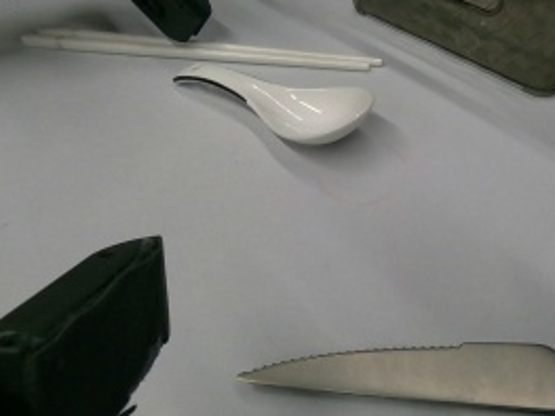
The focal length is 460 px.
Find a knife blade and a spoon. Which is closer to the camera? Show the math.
Knife blade: at (492, 374), depth ≈ 14.0 cm
Spoon: at (311, 117), depth ≈ 21.1 cm
Compare the depths: 14.0 < 21.1
Closer to the camera: knife blade
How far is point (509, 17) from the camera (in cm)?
21.3
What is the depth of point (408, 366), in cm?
14.5
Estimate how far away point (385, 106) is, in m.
0.233
